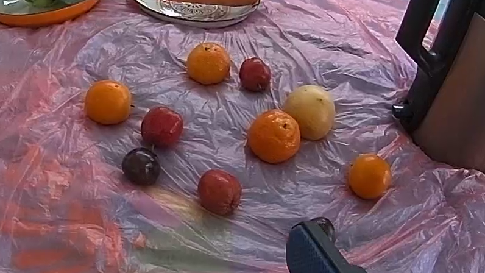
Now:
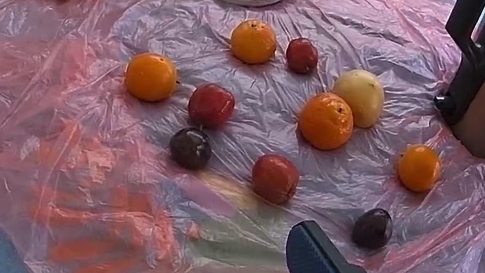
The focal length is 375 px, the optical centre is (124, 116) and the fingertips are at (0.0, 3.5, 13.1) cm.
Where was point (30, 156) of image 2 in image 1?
out of view
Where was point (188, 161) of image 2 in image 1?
[138, 178]
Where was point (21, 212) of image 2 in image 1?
out of view
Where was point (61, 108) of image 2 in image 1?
[25, 134]
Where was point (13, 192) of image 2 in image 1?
out of view
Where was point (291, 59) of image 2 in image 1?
[244, 78]
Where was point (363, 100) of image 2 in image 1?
[311, 115]
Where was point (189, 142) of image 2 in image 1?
[137, 161]
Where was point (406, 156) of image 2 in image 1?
[356, 166]
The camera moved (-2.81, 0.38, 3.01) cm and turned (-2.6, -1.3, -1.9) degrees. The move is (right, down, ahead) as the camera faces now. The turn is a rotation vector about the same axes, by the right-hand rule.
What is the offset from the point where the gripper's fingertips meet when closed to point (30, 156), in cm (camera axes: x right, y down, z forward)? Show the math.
Same point in image 1: out of view, so can't triangulate
Estimated depth ≈ 24.7 cm
Right of the camera ≈ -6.4 cm
Down from the camera ≈ 2.7 cm
Offset = (right, down, depth) − fingertips = (-6.4, 2.7, 24.7) − (0.0, 3.5, 13.1) = (-6.4, -0.8, 11.6) cm
Between the fingers? no
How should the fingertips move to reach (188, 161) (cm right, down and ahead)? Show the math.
Same point in image 1: (138, 178)
Lens distortion: small
Corrected for the turn = (138, 178) rotated by (2.6, 1.3, 1.9) degrees = (145, 161)
Shift in x = 145 − 188 = -43 px
Pixels from centre = 145 − 124 = 21 px
Depth = (focal length × move right − pixels from centre × move ahead) ÷ shift = (375 × (-2.81) − 21 × 3.01) ÷ (-43) = (-1053.75 − 63.21) ÷ (-43) = -1116.96 ÷ (-43) = 26.0 cm
Right of the camera = (x − centre x) × depth ÷ focal length = (188 − 124) × 26.0 ÷ 375 = 4.4 cm
Down from the camera = (y − centre y) × depth ÷ focal length = (161 − 116) × 26.0 ÷ 375 = 3.1 cm
Offset = (right, down, depth) − fingertips = (4.4, 3.1, 26.0) − (0.0, 3.5, 13.1) = (4.4, -0.4, 12.9) cm
Between the fingers? no
